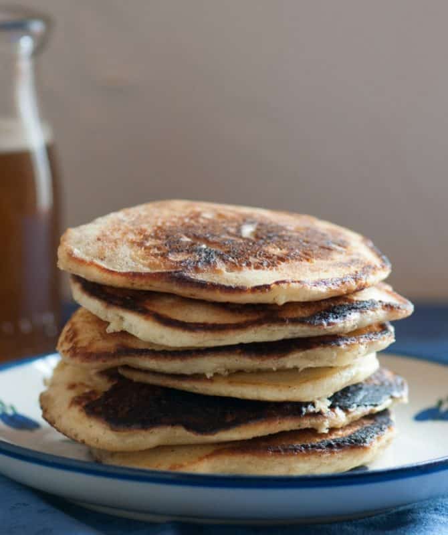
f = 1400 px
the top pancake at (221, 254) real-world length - 0.112 metres.
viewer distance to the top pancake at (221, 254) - 0.467 metres.
